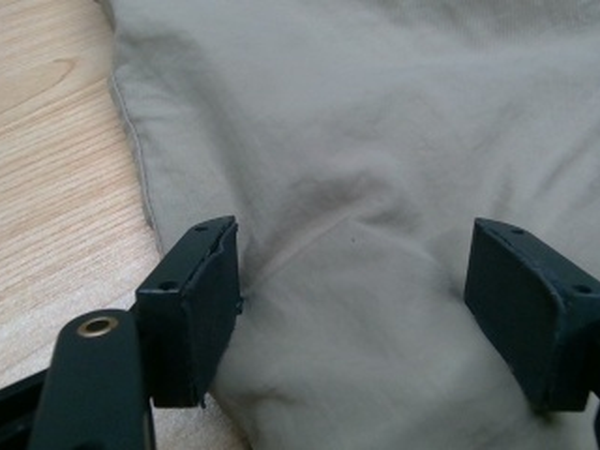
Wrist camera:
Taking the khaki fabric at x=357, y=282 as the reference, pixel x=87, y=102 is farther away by 5.4 centimeters.
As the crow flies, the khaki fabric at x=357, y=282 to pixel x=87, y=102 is 11.7 centimeters.
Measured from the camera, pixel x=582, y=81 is 13.1 centimeters away.
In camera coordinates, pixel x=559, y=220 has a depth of 9.8 centimeters.
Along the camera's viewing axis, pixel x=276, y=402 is 8.1 centimeters out.
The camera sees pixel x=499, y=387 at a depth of 8.0 centimeters.
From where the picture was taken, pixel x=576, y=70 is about 13.5 centimeters away.
